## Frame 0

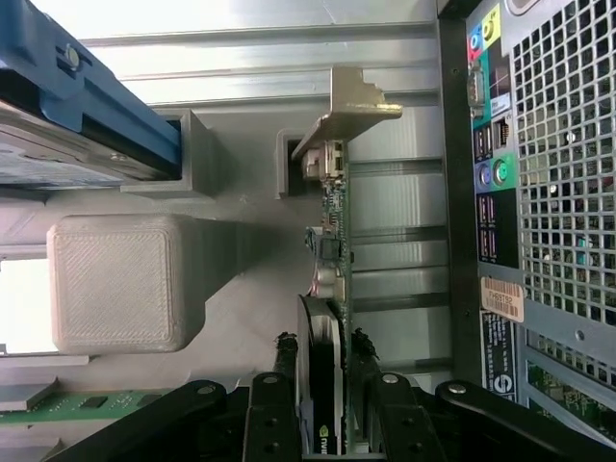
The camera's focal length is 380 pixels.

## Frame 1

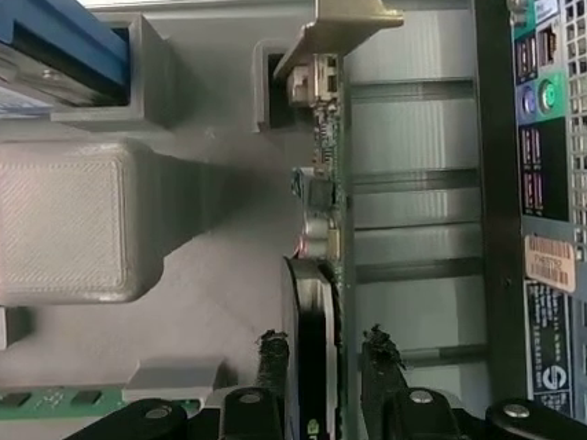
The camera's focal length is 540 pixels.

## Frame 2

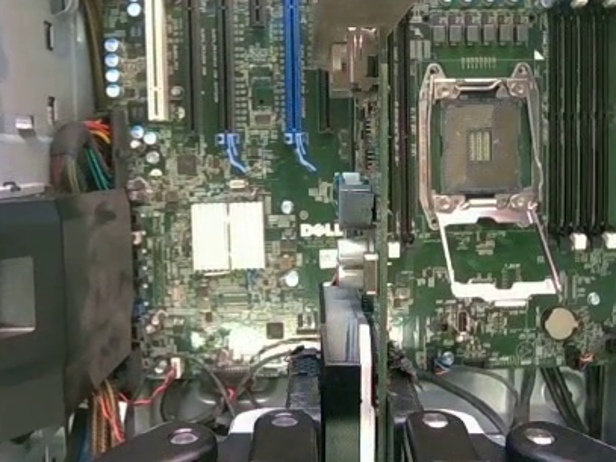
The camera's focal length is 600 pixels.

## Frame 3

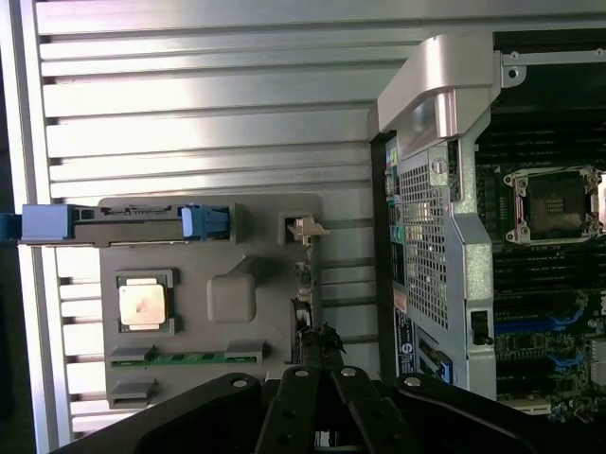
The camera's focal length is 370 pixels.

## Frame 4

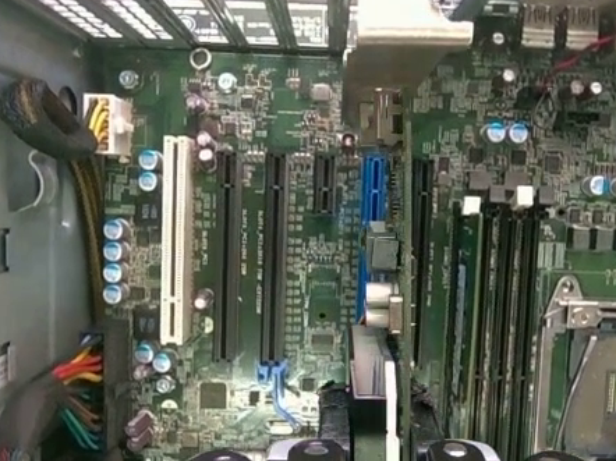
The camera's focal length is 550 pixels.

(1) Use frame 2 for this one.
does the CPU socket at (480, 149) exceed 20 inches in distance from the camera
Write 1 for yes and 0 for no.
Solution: 0
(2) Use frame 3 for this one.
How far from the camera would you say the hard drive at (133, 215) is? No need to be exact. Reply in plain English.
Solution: The distance between the camera and the hard drive at (133, 215) comes out to 9 inches.
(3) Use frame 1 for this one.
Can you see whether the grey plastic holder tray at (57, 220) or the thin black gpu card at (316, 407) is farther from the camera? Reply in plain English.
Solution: Measured from the camera, the farther of the grey plastic holder tray at (57, 220) and the thin black gpu card at (316, 407) is the thin black gpu card.
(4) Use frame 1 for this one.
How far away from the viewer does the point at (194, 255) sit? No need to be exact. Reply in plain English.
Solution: The point at (194, 255) appears at a camera distance of 9 inches.
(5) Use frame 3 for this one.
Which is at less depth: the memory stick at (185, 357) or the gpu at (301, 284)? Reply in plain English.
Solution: The nearer to the camera, of the memory stick at (185, 357) and the gpu at (301, 284), is the gpu.
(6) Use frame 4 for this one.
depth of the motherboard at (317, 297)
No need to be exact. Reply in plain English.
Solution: The distance between the lens and the motherboard at (317, 297) is 9 inches.
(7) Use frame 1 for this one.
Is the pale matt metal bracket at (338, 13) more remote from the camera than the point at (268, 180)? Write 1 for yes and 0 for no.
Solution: 0
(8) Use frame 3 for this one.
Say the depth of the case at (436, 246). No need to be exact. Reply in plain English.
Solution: The distance between the lens and the case at (436, 246) is 10 inches.
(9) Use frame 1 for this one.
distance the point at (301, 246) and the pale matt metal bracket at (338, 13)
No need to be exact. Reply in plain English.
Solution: The straight-line distance between the point at (301, 246) and the pale matt metal bracket at (338, 13) is 3 inches.
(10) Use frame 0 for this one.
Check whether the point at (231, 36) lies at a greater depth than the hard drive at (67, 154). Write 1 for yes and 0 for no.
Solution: 1
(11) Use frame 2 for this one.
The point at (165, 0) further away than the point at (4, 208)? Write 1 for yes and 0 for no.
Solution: 1
